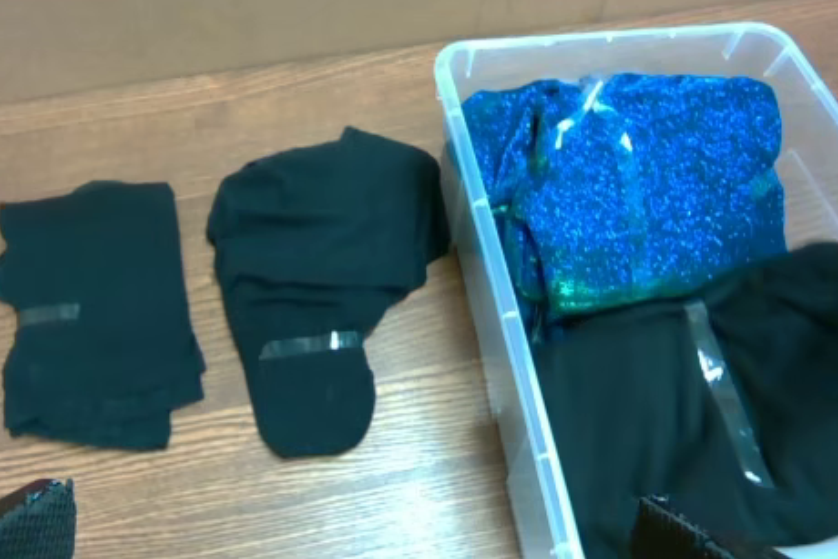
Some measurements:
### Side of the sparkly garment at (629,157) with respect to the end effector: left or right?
Right

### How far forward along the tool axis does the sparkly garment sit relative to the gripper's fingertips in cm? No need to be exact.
32 cm

